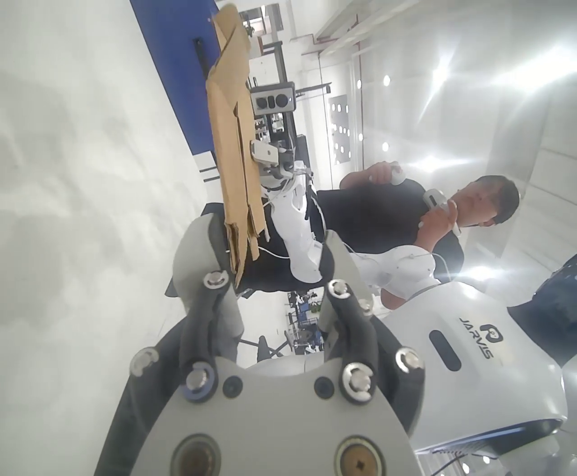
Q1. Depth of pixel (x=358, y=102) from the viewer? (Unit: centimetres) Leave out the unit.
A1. 620.8

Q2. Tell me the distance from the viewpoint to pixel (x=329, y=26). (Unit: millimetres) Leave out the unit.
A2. 5551

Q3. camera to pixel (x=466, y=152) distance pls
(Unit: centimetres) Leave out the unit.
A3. 436.4

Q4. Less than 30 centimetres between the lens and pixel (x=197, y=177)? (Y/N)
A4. N

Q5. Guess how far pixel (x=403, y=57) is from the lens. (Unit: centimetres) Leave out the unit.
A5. 482.5

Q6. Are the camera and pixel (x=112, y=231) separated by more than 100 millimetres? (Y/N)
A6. Y

